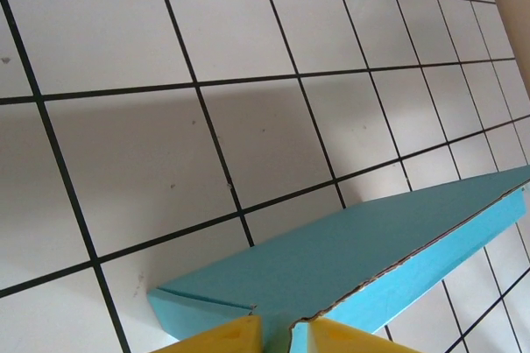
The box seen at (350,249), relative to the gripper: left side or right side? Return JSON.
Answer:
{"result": "right"}
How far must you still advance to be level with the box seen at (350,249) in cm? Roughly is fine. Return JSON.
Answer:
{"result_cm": 5}
